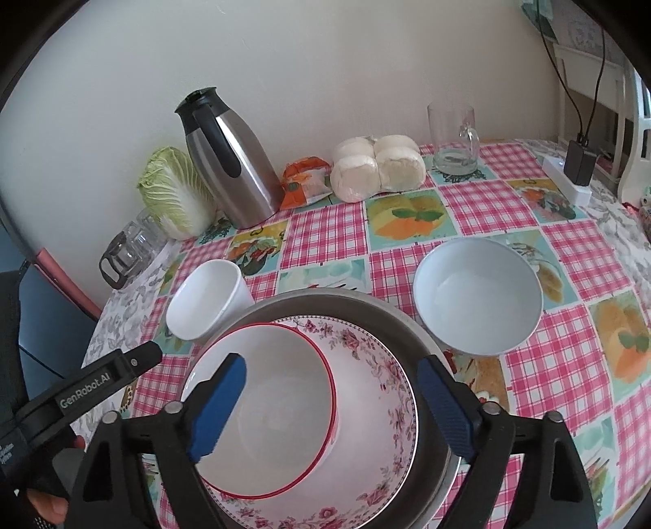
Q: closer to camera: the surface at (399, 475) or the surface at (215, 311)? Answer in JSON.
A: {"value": "surface at (399, 475)"}
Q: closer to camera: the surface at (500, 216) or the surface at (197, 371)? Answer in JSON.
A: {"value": "surface at (197, 371)"}
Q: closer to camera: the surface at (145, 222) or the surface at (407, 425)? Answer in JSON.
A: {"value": "surface at (407, 425)"}
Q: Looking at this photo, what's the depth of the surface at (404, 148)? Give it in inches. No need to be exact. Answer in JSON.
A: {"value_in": 13}
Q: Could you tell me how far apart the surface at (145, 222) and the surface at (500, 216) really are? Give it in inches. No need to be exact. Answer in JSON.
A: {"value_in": 29}
